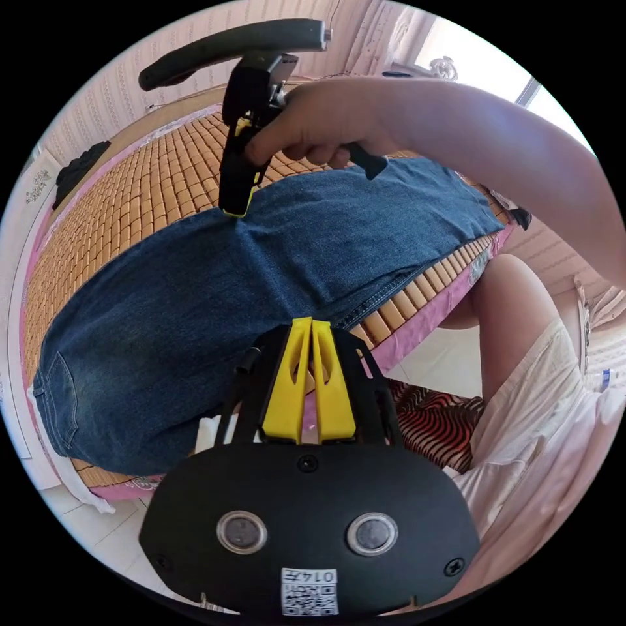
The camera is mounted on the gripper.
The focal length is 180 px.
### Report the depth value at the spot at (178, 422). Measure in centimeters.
13.2 cm

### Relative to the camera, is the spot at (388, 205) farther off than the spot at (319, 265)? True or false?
true

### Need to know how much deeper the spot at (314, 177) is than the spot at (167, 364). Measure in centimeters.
9.2 cm

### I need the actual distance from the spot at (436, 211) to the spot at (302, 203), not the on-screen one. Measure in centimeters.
23.7 cm

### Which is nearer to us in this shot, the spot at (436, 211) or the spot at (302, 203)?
the spot at (302, 203)

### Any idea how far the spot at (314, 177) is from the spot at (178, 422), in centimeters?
36.1 cm

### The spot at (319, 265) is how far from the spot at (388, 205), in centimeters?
16.1 cm

